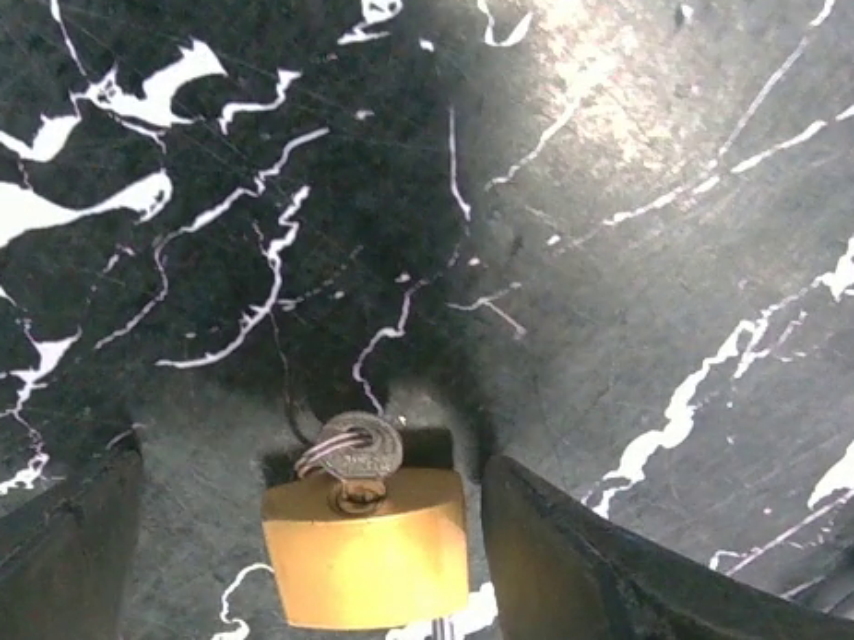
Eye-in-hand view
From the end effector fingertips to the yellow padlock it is 2.0 cm.
